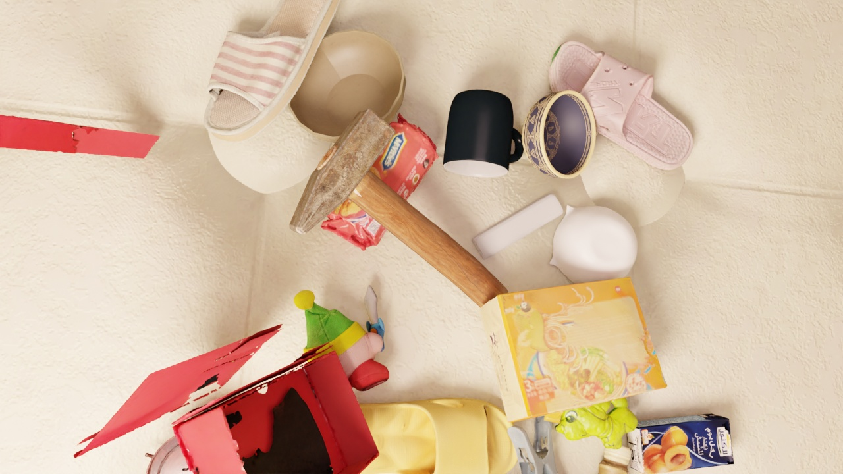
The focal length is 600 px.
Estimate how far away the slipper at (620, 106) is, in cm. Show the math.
Edges: (552, 58), (692, 147)
Actual span parallel to the image plane ≈ 22.7 cm
Span in pixels = √((692 - 552)² + (147 - 58)²) = 166 px
Depth = focal length · actual span / span in pixels = 600 · 22.7 / 166 = 82.0 cm
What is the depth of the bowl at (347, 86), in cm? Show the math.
Edges: (383, 39), (330, 142)
Actual span parallel to the image plane ≈ 14.7 cm
Span in pixels = √((383 - 330)² + (142 - 39)²) = 116 px
Depth = focal length · actual span / span in pixels = 600 · 14.7 / 116 = 76.0 cm
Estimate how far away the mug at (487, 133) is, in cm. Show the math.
Edges: (481, 89), (481, 177)
Actual span parallel to the image plane ≈ 11.6 cm
Span in pixels = 177 - 89 = 88 px
Depth = focal length · actual span / span in pixels = 600 · 11.6 / 88 = 79.1 cm
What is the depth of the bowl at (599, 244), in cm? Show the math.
Edges: (552, 244), (637, 244)
Actual span parallel to the image plane ≈ 11.4 cm
Span in pixels = 637 - 552 = 85 px
Depth = focal length · actual span / span in pixels = 600 · 11.4 / 85 = 80.5 cm
